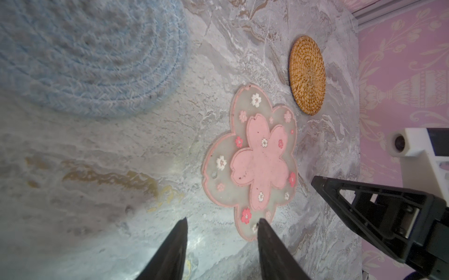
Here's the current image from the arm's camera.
- the wooden coaster at x=306, y=67 side-to-side offset (millimeters; positive means right): +125
- sideways offset of the pink flower-shaped coaster at x=250, y=172 from fingertips (millimeters; positive means right): +31
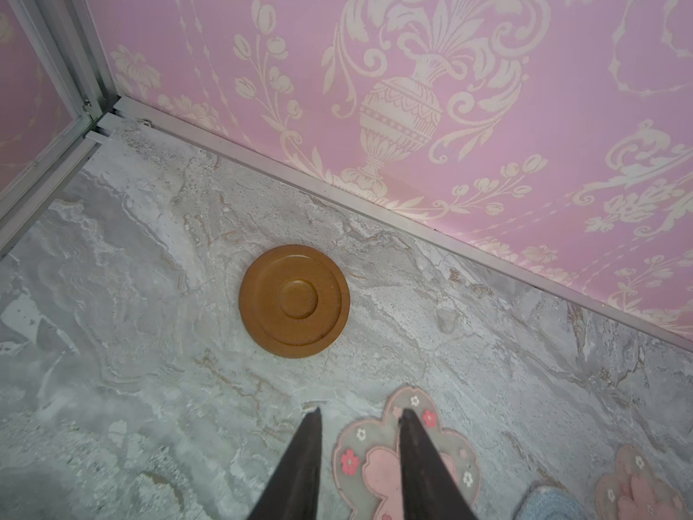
- the pink flower coaster at x=366, y=456 side-to-side offset (millimeters; positive means right): +7
- sideways offset of the wooden disc from fingertips (millimeters; positive means right): -65
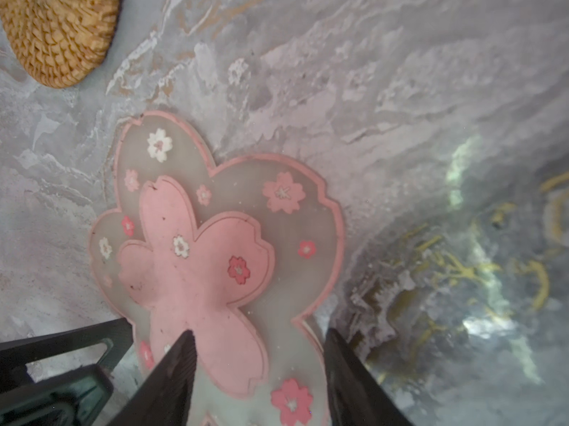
- the woven rattan disc side-to-side offset (millimeters; positive means right): -98
- sideways offset of the pink flower-shaped coaster at x=216, y=249 from fingertips (millimeters; use signs: + is right): -17
